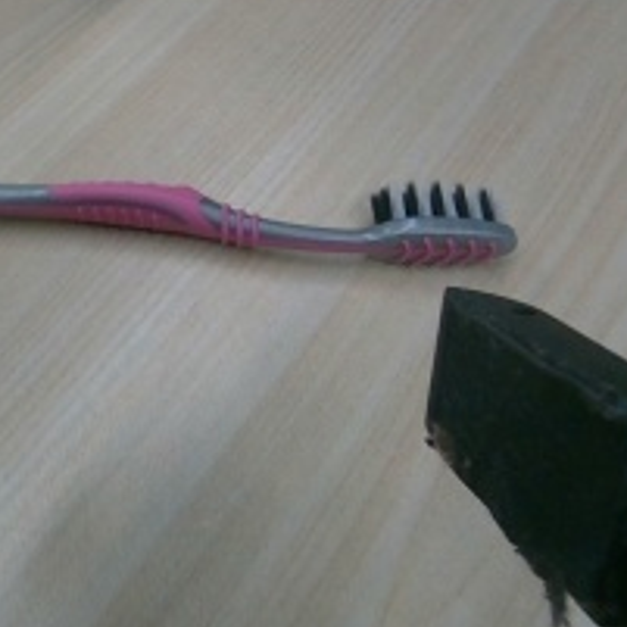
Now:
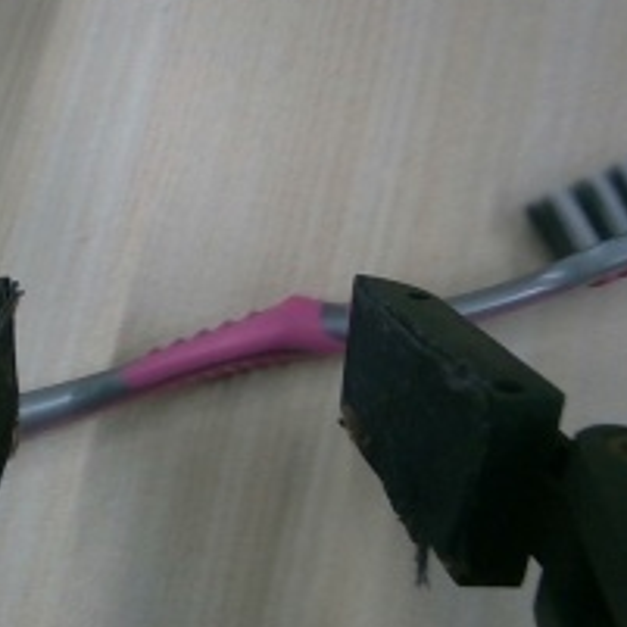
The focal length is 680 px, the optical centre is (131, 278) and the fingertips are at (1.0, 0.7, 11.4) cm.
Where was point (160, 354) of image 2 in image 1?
[78, 185]
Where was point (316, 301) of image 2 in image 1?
[201, 194]
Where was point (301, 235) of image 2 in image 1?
[217, 170]
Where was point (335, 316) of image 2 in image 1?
[210, 206]
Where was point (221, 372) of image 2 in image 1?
[115, 218]
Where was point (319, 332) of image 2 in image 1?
[195, 210]
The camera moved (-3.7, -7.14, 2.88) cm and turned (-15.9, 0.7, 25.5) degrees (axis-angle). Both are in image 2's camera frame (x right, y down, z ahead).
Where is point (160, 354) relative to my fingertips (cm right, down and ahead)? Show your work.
In image 1: (78, 185)
Lens distortion: small
Corrected for the turn = (78, 185) rotated by (15.9, -0.7, -25.5) degrees = (-16, 24)
Disparity in y = 24 - 354 = -330 px
Pixels from centre = 24 - 278 = -254 px
Depth = (focal length · move down - pixels from centre · move ahead) / disparity = (680 · (-7.14) - (-254) · 2.88) / (-330) = (-4855.2 - (-731.52)) / (-330) = -4123.68 / (-330) = 12.5 cm
Right of the camera = (x - centre x) · depth / focal length = (160 - 131) · 12.5 / 680 = 0.5 cm
Down from the camera = (y - centre y) · depth / focal length = (354 - 278) · 12.5 / 680 = 1.4 cm
From the fingertips = (right, down, depth) - fingertips = (0.5, 1.4, 12.5) - (1.0, 0.7, 11.4) = (-0.5, 0.7, 1.1) cm
Would the fingertips close on that exact spot? maybe
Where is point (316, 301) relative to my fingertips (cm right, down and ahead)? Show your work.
In image 1: (201, 194)
Lens distortion: small
Corrected for the turn = (201, 194) rotated by (15.9, -0.7, -25.5) degrees = (108, -26)
Disparity in y = -26 - 301 = -327 px
Pixels from centre = -26 - 278 = -304 px
Depth = (focal length · move down - pixels from centre · move ahead) / disparity = (680 · (-7.14) - (-304) · 2.88) / (-327) = (-4855.2 - (-875.52)) / (-327) = -3979.68 / (-327) = 12.2 cm
Right of the camera = (x - centre x) · depth / focal length = (316 - 131) · 12.2 / 680 = 3.3 cm
Down from the camera = (y - centre y) · depth / focal length = (301 - 278) · 12.2 / 680 = 0.4 cm
From the fingertips = (right, down, depth) - fingertips = (3.3, 0.4, 12.2) - (1.0, 0.7, 11.4) = (2.3, -0.3, 0.8) cm
Would the fingertips close on that exact spot? maybe
